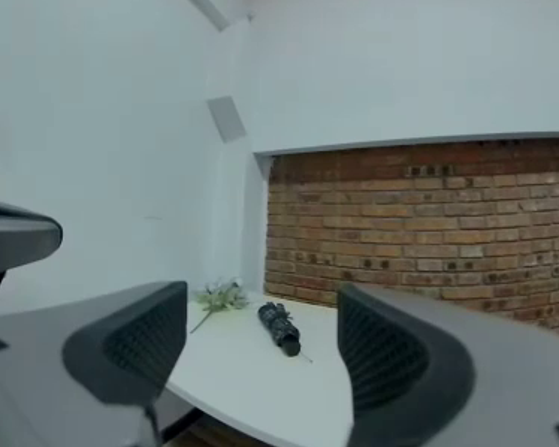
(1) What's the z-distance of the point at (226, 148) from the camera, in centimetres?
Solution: Roughly 106.5 cm.
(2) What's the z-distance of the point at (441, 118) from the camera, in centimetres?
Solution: Roughly 74.3 cm.
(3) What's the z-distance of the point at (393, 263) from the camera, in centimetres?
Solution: Roughly 96.6 cm.
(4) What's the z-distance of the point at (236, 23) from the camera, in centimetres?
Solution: Roughly 88.8 cm.
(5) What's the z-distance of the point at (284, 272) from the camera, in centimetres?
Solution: Roughly 116.5 cm.
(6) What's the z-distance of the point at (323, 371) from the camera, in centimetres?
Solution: Roughly 48.7 cm.
